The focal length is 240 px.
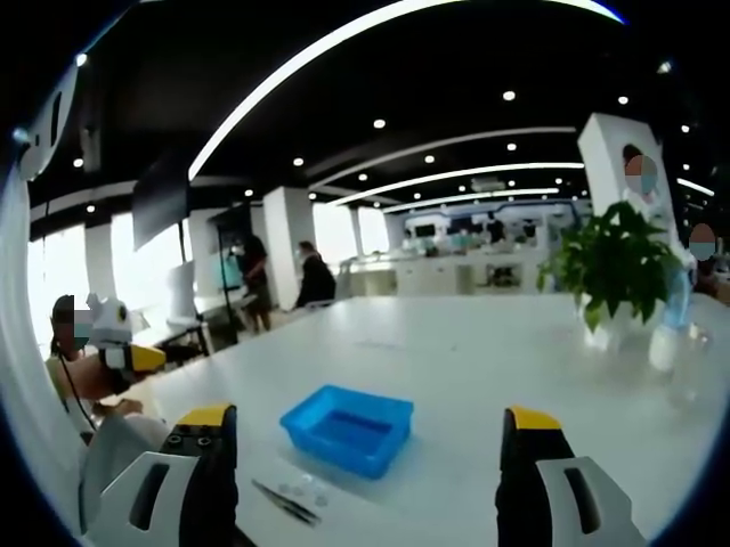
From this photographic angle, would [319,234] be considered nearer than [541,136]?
No

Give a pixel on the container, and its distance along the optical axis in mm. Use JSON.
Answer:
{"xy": [347, 427], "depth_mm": 346}

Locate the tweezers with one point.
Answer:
(285, 500)

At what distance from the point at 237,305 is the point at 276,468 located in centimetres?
214.9

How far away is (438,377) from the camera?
460mm

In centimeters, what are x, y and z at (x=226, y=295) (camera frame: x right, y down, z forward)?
(-116.7, 2.6, 176.3)

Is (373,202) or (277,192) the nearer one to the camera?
(277,192)

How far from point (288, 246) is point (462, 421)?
377.0 centimetres

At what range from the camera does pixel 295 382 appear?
51.7 cm

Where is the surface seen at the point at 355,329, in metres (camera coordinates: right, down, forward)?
(-0.043, 0.131, 0.840)

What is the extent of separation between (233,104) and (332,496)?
2.621m

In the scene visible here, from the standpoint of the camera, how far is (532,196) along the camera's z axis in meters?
3.987

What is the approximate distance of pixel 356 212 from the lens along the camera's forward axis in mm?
4571

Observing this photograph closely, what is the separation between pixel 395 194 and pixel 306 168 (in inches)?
81.20

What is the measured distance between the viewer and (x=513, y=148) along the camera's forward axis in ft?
9.312

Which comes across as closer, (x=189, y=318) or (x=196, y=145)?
(x=189, y=318)

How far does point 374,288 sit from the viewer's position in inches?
143.07

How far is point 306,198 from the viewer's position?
12.887 ft

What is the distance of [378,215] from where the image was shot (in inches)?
186.69
